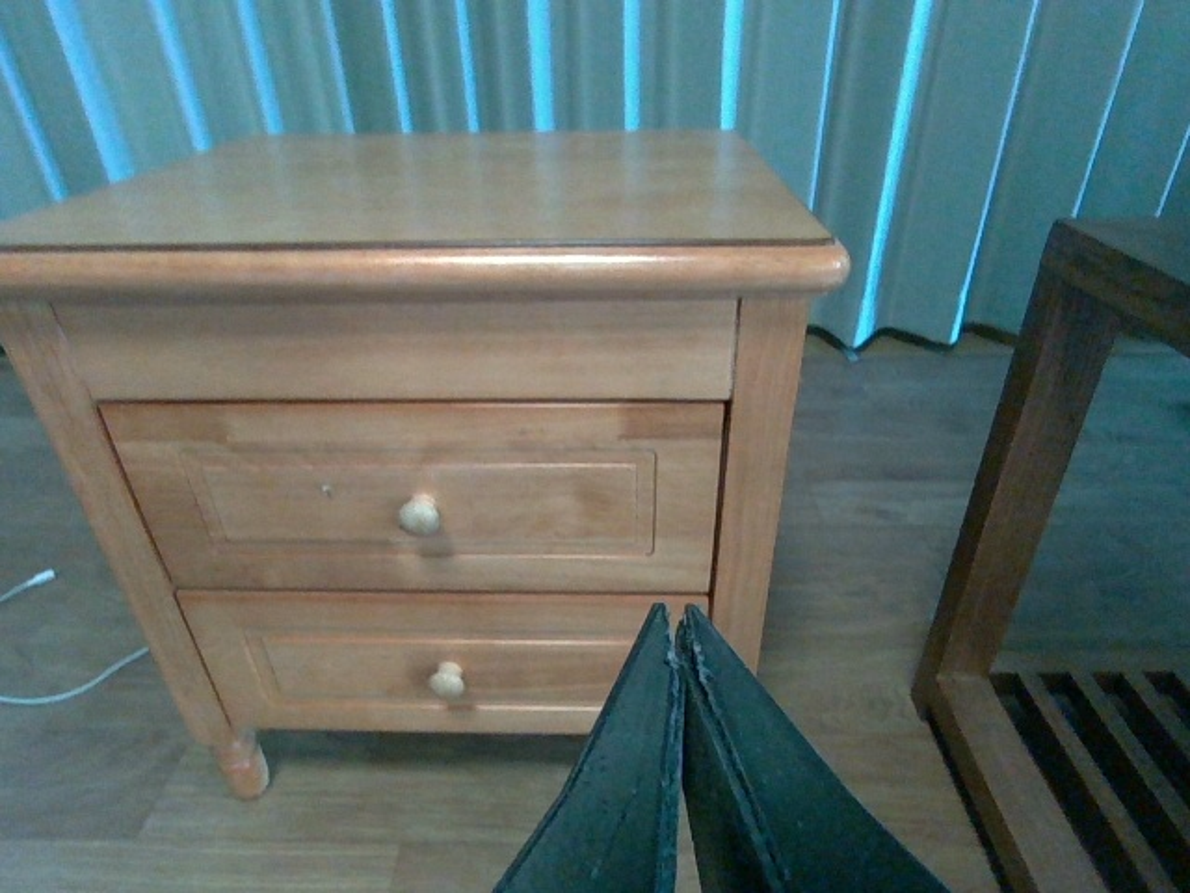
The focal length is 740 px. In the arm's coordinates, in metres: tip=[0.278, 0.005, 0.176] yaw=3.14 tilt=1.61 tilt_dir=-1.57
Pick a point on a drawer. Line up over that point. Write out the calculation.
Drawer: at (277, 503)
Where the gripper would land: below the image
Offset right in the image ≈ -0.217 m
Offset up in the image ≈ 0.320 m
Image right, in the arm's axes = (cos(yaw), sin(yaw)) = (cos(3.14), sin(3.14)) = (-1.000, 0.002)
Image up, in the arm's axes = (-sin(yaw), cos(yaw)) = (-0.002, -1.000)
Move = offset right * image right + offset up * image up = -0.217 * (-1.000, 0.002) + 0.320 * (-0.002, -1.000) = (0.216, -0.320) m
Target = tip + move = (0.278, 0.005) + (0.216, -0.320) = (0.494, -0.315) m
Distance to move = sqrt(0.216^2 + (-0.320)^2) = 0.386 m
Lined up to begin with (within 0.02 m)? 0.386 >= 0.02, so no
